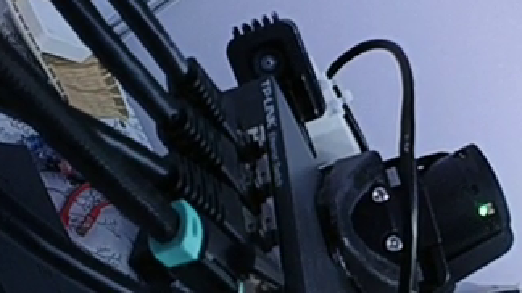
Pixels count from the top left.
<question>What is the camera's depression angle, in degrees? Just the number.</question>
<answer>10</answer>
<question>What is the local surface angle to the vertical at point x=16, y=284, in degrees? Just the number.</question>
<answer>89</answer>
